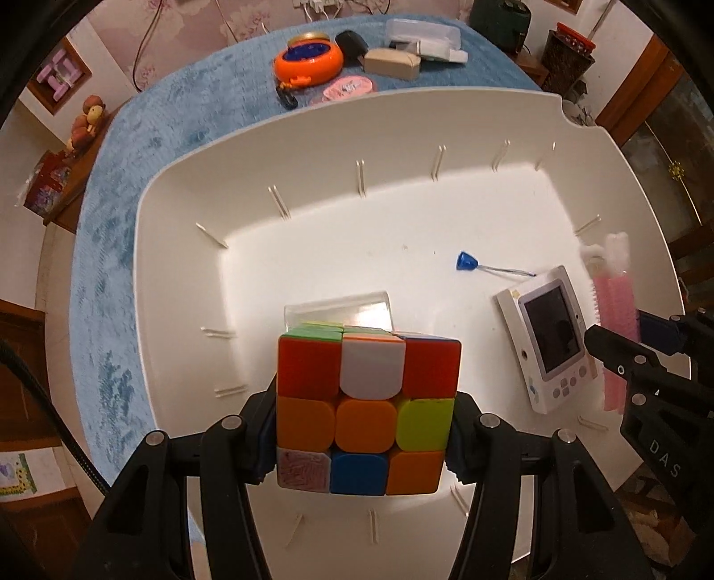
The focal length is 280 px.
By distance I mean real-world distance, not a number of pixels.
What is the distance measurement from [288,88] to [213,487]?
312mm

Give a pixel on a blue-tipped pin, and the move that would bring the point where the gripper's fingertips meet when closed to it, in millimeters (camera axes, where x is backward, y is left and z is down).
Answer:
[467, 261], offset (-44, -74, -60)

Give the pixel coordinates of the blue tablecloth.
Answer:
[133,147]

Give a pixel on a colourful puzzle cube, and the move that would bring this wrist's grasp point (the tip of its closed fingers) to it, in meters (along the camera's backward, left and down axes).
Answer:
[366, 410], offset (0.056, -0.003, -0.003)

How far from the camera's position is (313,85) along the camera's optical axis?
0.23m

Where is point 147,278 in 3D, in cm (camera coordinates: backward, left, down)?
(-10.5, 10.3, -1.0)

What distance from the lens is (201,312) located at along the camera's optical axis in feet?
0.49

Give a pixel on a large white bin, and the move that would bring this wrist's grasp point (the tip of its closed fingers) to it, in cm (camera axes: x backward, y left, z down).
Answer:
(187,214), offset (-1.2, 10.6, -8.8)

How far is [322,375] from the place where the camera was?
7.4cm

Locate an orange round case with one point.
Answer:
[308,64]

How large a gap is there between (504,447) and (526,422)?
13.1cm

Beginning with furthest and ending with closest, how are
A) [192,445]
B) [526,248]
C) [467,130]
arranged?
[526,248] > [467,130] > [192,445]

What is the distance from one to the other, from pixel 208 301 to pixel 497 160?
242 mm

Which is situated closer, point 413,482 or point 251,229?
point 413,482

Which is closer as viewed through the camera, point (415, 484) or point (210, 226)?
point (415, 484)

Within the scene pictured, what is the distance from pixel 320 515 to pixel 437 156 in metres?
0.27

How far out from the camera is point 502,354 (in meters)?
0.17

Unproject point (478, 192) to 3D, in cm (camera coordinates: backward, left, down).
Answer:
(-19.0, -9.5, -8.4)

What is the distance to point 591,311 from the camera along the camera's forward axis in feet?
0.55

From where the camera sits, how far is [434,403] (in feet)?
0.25

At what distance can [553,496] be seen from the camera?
45mm

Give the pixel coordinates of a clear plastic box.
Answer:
(338, 309)

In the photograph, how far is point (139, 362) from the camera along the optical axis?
17.4cm
